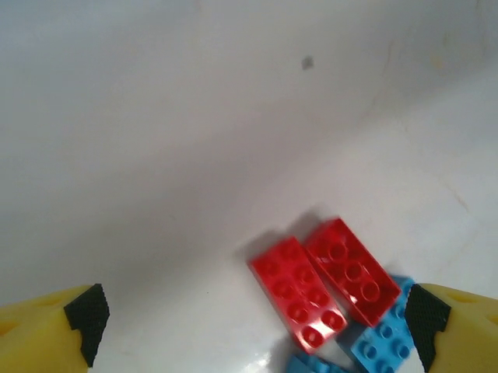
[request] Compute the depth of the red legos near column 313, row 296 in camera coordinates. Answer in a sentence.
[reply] It's 7.2 inches away.
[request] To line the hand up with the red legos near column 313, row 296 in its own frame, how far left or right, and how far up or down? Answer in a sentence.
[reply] It's 1.4 inches right and 2.6 inches down.
